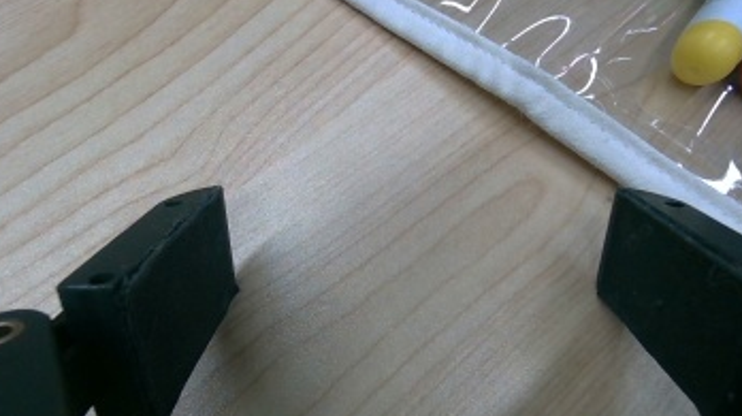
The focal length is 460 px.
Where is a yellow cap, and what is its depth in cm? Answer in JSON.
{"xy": [711, 48], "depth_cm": 11.2}
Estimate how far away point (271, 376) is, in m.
0.094
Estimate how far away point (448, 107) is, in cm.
12.1
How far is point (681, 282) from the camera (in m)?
0.073
